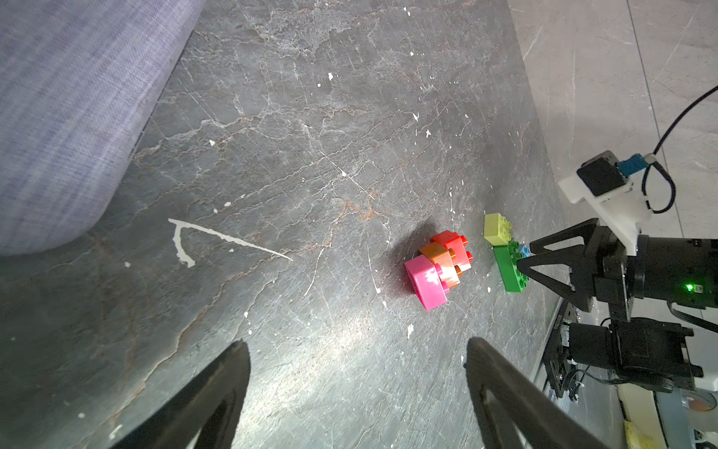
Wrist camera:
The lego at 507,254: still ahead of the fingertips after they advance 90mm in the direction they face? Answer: Yes.
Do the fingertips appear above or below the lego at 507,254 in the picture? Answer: The fingertips appear below the lego at 507,254 in the picture.
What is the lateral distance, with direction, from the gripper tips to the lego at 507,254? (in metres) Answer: With respect to the gripper tips, the lateral displacement of the lego at 507,254 is 0.203m right.
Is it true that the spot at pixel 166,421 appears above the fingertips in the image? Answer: No.
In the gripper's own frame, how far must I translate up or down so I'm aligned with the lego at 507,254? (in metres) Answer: The up/down move of the end effector in its own frame that lines it up with the lego at 507,254 is 0.112m down.
